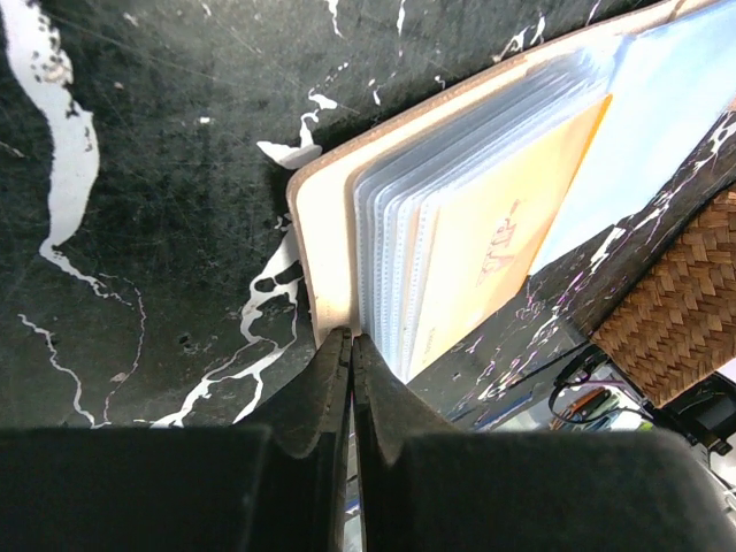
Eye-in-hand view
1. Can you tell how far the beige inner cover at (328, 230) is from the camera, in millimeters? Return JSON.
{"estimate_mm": 105}
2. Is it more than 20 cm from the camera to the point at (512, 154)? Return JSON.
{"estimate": false}
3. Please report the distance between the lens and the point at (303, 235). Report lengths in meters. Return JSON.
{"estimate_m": 0.10}
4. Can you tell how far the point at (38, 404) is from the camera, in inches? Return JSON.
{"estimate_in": 4}
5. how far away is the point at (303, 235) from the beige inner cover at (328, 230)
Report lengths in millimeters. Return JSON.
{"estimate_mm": 6}
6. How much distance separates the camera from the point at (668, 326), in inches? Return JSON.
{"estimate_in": 14}
